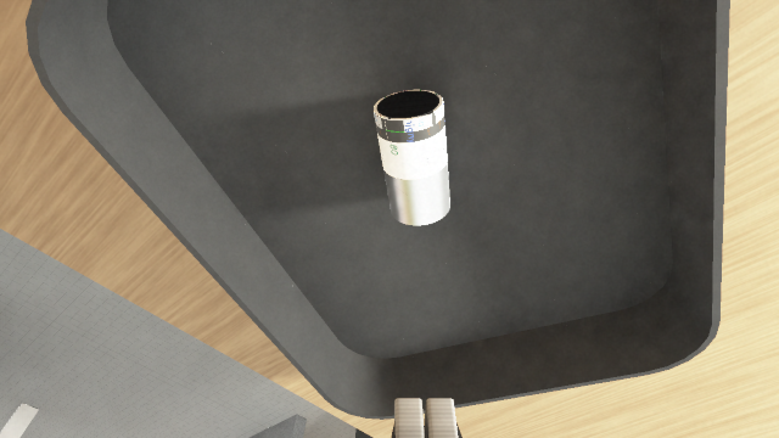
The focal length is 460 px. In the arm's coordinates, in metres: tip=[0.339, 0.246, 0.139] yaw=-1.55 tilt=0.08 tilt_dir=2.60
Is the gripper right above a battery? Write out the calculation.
Battery: pixel (414, 155)
Where the gripper would land: (419, 180)
Offset right in the image ≈ -0.003 m
Offset up in the image ≈ 0.014 m
Image right, in the arm's axes = (cos(yaw), sin(yaw)) = (cos(-1.55), sin(-1.55)) = (0.021, -1.000)
Image up, in the arm's axes = (-sin(yaw), cos(yaw)) = (1.000, 0.021)
Move = offset right * image right + offset up * image up = -0.003 * (0.021, -1.000) + 0.014 * (1.000, 0.021) = (0.014, 0.003) m
Target = tip + move = (0.339, 0.246) + (0.014, 0.003) = (0.353, 0.249) m
Length of the move = sqrt(0.014^2 + 0.003^2) = 0.014 m
Lined up (within 0.02 m)? 0.014 < 0.02, so yes
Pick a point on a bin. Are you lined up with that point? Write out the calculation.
Bin: pixel (534, 174)
Where the gripper would land: (419, 180)
Offset right in the image ≈ 0.066 m
Offset up in the image ≈ -0.015 m
Image right, in the arm's axes = (cos(yaw), sin(yaw)) = (cos(-1.55), sin(-1.55)) = (0.021, -1.000)
Image up, in the arm's axes = (-sin(yaw), cos(yaw)) = (1.000, 0.021)
Move = offset right * image right + offset up * image up = 0.066 * (0.021, -1.000) + (-0.015) * (1.000, 0.021) = (-0.014, -0.066) m
Target = tip + move = (0.339, 0.246) + (-0.014, -0.066) = (0.325, 0.180) m
Length of the move = sqrt((-0.014)^2 + (-0.066)^2) = 0.067 m
Lined up (within 0.02 m)? 0.067 >= 0.02, so no
